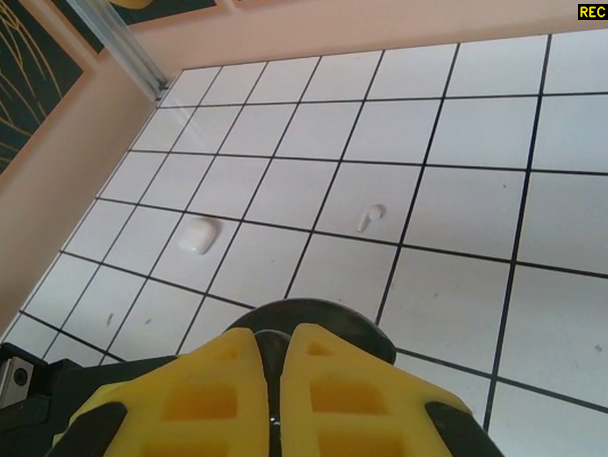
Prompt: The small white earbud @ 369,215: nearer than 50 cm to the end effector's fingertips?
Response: yes

